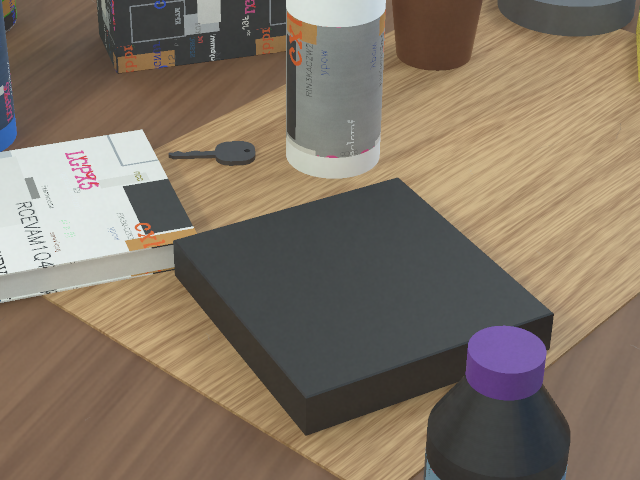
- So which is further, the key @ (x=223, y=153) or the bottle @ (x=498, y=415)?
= key
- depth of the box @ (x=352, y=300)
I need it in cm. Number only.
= 77
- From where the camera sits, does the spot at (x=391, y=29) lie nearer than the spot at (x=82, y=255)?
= No.
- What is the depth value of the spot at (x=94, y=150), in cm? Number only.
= 91
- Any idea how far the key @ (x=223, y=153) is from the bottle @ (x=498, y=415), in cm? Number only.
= 41
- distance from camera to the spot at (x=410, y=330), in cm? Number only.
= 75
